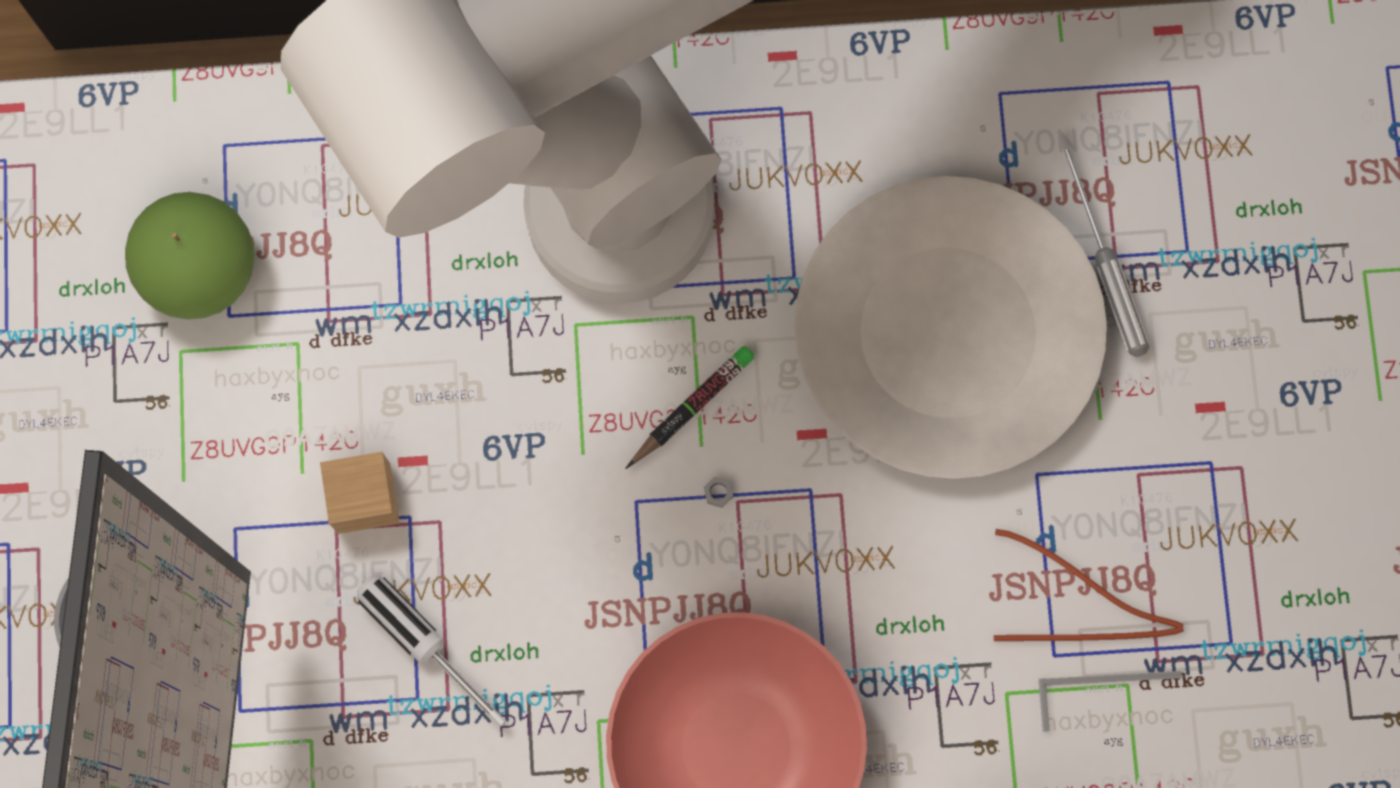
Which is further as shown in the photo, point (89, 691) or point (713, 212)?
point (713, 212)

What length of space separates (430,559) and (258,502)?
112 mm

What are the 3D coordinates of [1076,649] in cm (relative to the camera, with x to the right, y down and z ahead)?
(22.7, 15.4, 154.7)

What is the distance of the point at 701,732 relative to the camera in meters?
1.535

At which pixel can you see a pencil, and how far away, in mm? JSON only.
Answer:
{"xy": [694, 403], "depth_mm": 1572}

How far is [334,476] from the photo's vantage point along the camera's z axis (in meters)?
1.536

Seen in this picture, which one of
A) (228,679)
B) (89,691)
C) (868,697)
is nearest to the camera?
(89,691)

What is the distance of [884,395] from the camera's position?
1577mm

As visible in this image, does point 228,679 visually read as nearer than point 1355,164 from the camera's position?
Yes

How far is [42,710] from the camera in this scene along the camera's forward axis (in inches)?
60.87

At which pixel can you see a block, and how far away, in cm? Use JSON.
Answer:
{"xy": [359, 492], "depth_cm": 153.4}

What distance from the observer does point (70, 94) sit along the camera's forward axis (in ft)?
5.347

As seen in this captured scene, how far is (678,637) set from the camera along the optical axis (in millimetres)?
1515

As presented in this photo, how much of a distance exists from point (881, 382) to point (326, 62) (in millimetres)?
499

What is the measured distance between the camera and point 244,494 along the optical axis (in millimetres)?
1573

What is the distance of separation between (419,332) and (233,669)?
0.852 feet

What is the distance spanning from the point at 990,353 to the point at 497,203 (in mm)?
321

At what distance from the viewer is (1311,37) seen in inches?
64.12

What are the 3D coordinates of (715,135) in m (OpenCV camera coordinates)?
(0.010, -0.163, 1.619)
